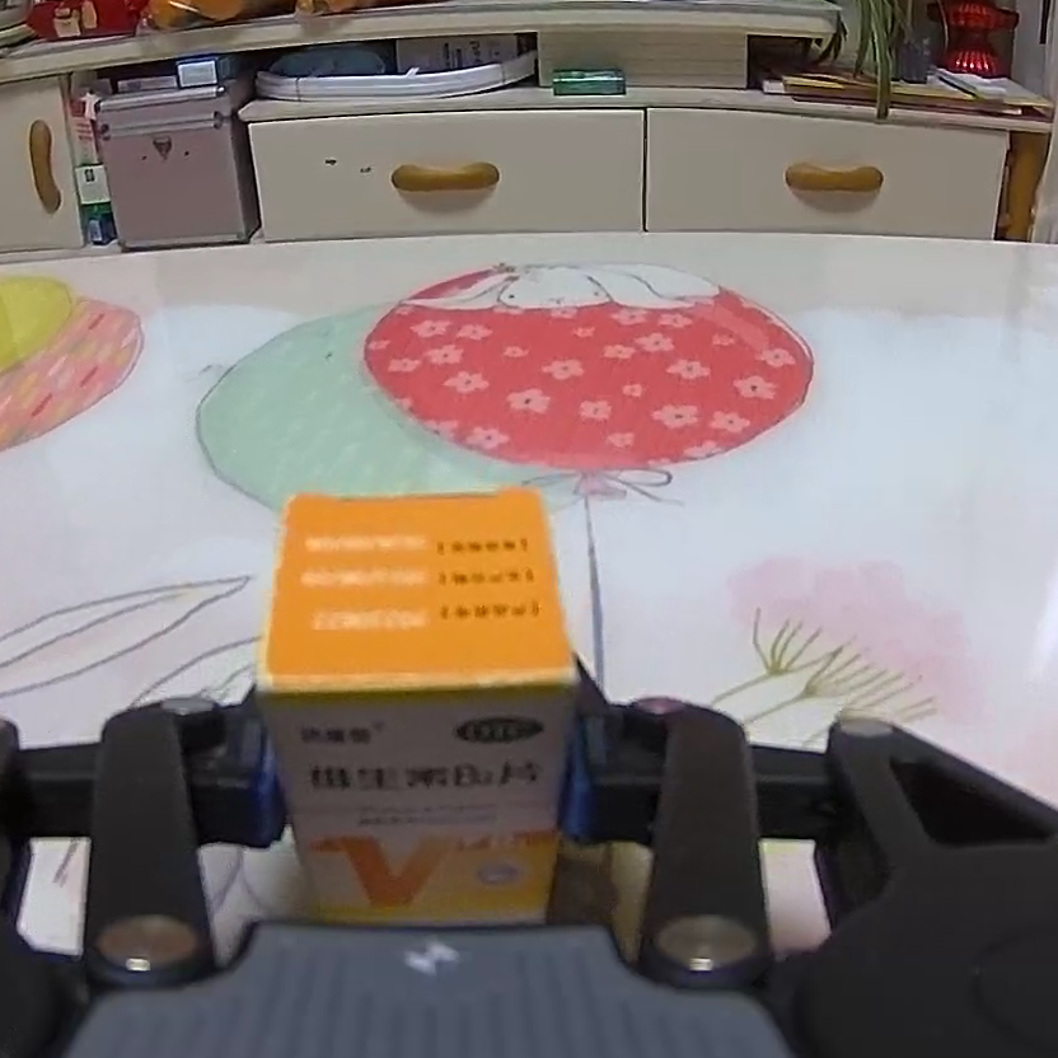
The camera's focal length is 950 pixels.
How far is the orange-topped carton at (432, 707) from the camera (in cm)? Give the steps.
True size ≈ 3.1 cm
Opposite edges: (264, 712), (573, 704)
Size in pixels = √((573 - 264)² + (712 - 704)²) = 309 px
Depth = focal length · true size / size in pixels = 950 · 3.1 / 309 = 9.5 cm
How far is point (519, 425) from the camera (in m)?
0.248
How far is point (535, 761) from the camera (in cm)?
9.6
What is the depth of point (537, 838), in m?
0.103
